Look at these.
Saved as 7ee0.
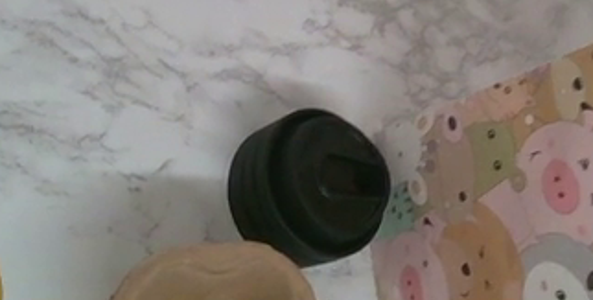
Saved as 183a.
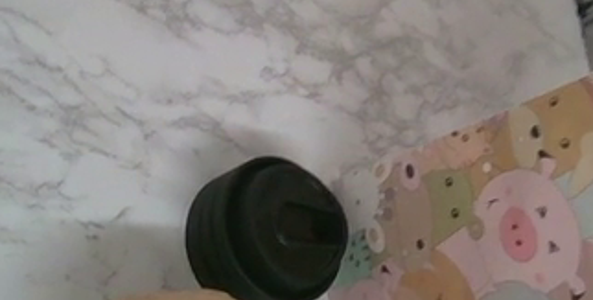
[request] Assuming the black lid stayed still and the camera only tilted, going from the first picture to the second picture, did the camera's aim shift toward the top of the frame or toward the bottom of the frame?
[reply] toward the top of the frame
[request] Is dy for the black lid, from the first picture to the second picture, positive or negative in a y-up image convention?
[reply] negative
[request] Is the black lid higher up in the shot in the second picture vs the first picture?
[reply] no
